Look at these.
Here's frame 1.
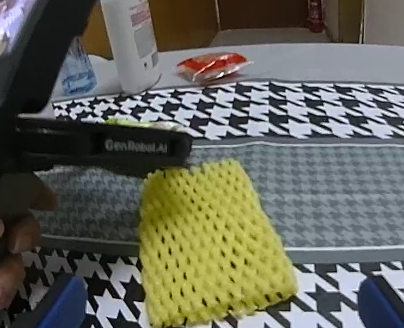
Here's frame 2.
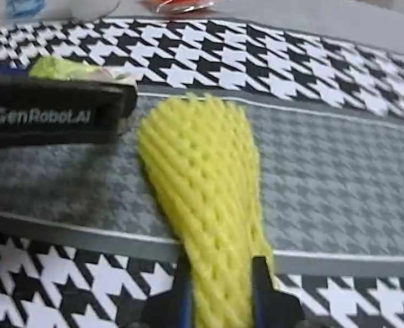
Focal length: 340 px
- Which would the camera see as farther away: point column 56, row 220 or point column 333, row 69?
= point column 333, row 69
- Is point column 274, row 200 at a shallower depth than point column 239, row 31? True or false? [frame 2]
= True
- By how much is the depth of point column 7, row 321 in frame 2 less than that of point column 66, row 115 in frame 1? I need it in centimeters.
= 27.1
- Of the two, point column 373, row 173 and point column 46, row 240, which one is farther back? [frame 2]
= point column 373, row 173
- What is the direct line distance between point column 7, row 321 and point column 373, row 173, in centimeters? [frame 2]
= 19.8
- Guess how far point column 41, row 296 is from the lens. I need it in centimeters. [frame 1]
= 16.8
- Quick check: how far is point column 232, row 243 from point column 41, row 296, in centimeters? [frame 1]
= 11.6
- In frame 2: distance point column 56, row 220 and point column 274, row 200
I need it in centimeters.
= 10.4
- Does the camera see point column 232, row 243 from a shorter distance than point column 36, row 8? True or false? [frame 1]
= False
